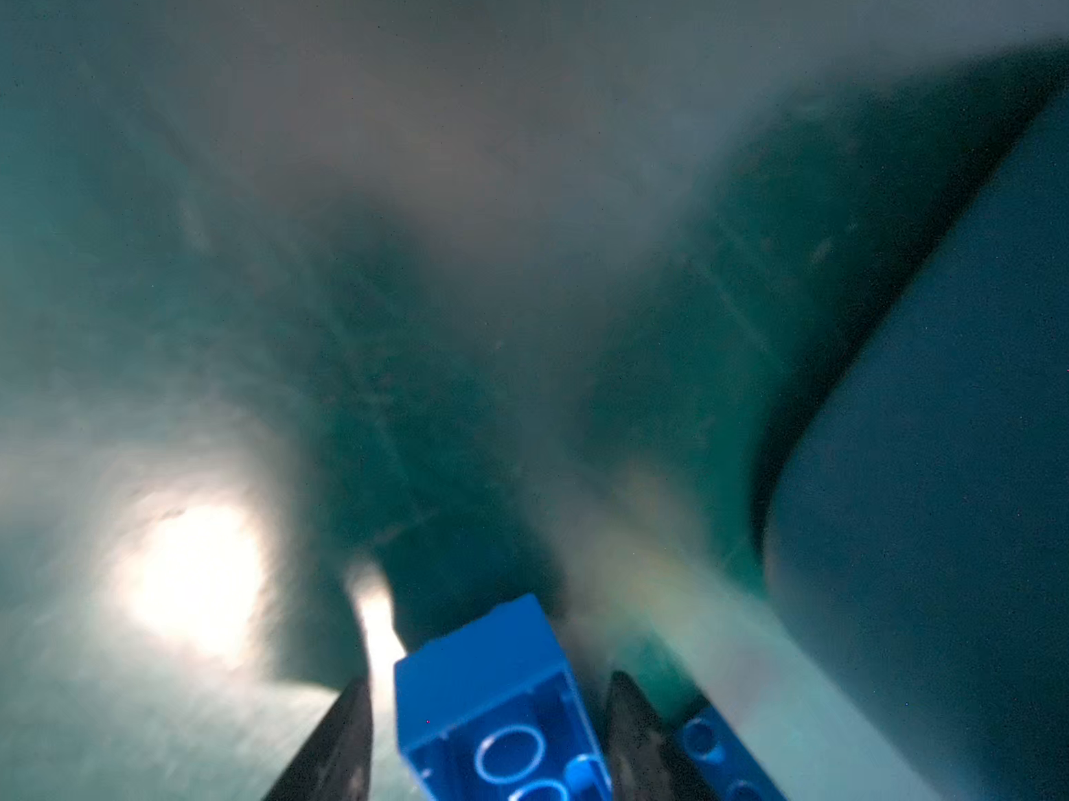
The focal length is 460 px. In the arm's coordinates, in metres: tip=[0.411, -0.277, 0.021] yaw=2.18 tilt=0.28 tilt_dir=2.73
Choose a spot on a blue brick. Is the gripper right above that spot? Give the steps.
Blue brick: pixel (498, 736)
Where the gripper would land: (485, 684)
Gap right in the picture ≈ -0.002 m
Gap up in the picture ≈ 0.005 m, after correcting for the viewing angle (in raw pixels, the point is below the landing spot)
Picture right, in the arm's axes = (cos(yaw), sin(yaw)) = (cos(2.18), sin(2.18)) = (-0.572, 0.820)
Picture up, in the arm's axes = (-sin(yaw), cos(yaw)) = (-0.820, -0.572)
Move = gap right · picture right + gap up · picture up = -0.002 · (-0.572, 0.820) + 0.005 · (-0.820, -0.572) = (-0.003, -0.004) m
Target = tip + move = (0.411, -0.277) + (-0.003, -0.004) = (0.408, -0.281) m
Length of the move = √((-0.003)² + (-0.004)²) = 0.005 m
Lined up (within 0.02 m)? 0.005 < 0.02, so yes
